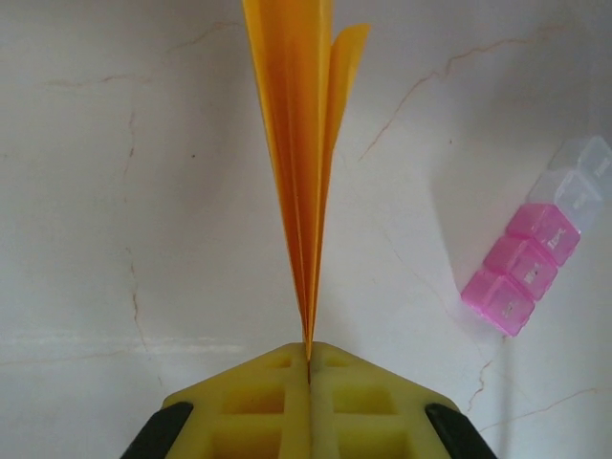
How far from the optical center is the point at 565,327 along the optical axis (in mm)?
292

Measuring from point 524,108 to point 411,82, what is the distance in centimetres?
9.1

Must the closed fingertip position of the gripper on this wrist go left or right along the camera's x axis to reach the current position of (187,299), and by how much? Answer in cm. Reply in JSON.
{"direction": "left", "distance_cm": 6.2}

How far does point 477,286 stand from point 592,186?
0.103 m

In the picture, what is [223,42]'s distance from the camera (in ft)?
0.613

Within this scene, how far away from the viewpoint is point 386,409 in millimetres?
70

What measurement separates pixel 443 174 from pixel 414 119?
0.040 meters

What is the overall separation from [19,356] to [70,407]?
1.40 inches

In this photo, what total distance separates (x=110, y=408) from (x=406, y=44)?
25.8 centimetres

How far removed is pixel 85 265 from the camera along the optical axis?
0.180m

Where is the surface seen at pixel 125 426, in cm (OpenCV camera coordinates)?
(-9.4, 10.4, 19.5)

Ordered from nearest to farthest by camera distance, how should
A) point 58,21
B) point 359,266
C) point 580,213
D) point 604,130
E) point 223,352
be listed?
point 58,21
point 223,352
point 359,266
point 580,213
point 604,130

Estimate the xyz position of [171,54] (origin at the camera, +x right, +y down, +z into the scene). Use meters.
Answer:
(-0.064, -0.085, 0.180)

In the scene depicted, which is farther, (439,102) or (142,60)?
(439,102)

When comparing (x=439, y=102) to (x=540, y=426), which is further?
(x=540, y=426)

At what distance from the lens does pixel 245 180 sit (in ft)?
0.653

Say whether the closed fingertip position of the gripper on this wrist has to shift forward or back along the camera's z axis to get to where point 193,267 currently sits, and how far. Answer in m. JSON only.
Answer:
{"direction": "forward", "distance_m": 0.102}

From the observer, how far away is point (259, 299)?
0.687ft

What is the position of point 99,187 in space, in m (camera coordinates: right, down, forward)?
(-0.097, -0.020, 0.178)

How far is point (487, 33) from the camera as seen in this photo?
236 millimetres

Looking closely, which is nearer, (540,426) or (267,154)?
(267,154)

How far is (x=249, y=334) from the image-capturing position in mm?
210

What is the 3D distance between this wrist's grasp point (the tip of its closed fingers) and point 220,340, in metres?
0.124

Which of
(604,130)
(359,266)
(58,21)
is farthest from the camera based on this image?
(604,130)

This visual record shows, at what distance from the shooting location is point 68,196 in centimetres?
17.4

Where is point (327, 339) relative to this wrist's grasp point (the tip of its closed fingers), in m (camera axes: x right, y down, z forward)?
(0.013, 0.033, 0.132)

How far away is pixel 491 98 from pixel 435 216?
0.086 metres
